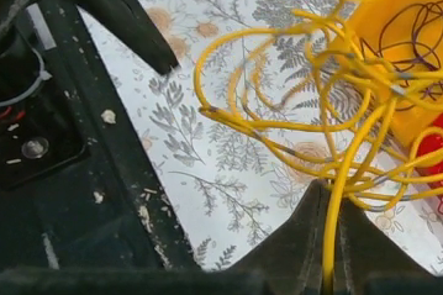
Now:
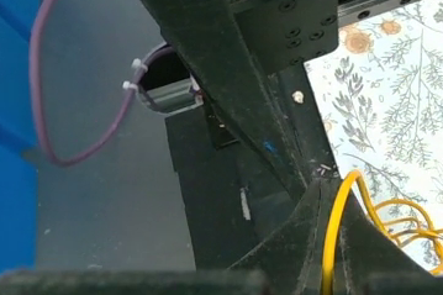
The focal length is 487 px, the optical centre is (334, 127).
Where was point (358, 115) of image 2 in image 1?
[181, 127]
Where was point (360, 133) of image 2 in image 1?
[186, 147]
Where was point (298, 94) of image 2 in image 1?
[108, 113]
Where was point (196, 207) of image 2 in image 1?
out of view
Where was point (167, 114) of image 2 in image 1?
out of view
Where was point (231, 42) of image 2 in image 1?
moved
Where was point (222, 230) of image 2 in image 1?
hidden
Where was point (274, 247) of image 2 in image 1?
on the gripper
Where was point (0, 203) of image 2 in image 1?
out of view
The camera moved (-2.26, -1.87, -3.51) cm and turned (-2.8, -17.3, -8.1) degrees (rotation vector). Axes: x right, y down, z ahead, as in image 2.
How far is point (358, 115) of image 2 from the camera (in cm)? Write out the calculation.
In image 1: (181, 127)
Lens distortion: small
Without the rotation = (181, 127) rotated by (2.8, 17.3, 8.1) degrees = (335, 93)
Disparity in x = 335 - 358 = -23 px
Pixels from centre = 335 - 334 = 1 px
Depth = (focal length · move right - pixels from centre · move ahead) / disparity = (487 · (-2.26) - 1 · (-3.51)) / (-23) = (-1100.62 - (-3.51)) / (-23) = -1097.11 / (-23) = 47.7 cm
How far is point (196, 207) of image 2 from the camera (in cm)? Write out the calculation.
In image 1: out of view, so can't triangulate
Depth by eye ≈ 44.8 cm
